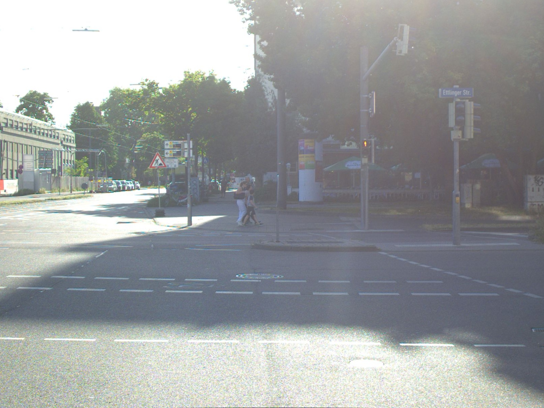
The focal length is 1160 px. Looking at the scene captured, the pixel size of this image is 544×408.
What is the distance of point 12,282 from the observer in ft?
57.0

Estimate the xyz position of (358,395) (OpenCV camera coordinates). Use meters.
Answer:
(0.65, 1.44, 8.80)

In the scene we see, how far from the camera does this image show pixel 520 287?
17.5 metres

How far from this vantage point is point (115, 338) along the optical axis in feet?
38.7

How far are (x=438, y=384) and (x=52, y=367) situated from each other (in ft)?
10.4

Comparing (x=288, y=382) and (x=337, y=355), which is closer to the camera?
(x=288, y=382)

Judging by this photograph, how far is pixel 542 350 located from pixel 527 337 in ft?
2.92

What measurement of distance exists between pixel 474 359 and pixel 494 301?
4.96m

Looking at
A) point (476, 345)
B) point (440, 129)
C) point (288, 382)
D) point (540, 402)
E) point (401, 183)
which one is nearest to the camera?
point (540, 402)

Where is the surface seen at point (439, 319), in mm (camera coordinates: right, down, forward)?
(1982, 1357, 13839)

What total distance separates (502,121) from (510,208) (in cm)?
632

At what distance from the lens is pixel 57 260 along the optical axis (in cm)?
2139

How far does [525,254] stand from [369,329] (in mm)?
11407

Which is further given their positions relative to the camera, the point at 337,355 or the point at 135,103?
the point at 135,103

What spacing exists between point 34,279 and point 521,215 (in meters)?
31.1

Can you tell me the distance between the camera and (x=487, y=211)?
47.1 meters

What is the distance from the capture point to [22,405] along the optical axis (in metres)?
8.19

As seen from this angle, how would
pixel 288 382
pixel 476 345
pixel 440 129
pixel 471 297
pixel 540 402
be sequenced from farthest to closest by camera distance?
pixel 440 129, pixel 471 297, pixel 476 345, pixel 288 382, pixel 540 402

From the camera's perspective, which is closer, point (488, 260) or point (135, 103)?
point (488, 260)

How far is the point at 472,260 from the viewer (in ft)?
72.3

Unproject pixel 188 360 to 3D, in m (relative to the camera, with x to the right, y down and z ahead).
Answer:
(-0.74, 1.38, 10.36)

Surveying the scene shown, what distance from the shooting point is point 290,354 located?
10.7 m

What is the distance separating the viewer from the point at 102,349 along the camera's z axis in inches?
433
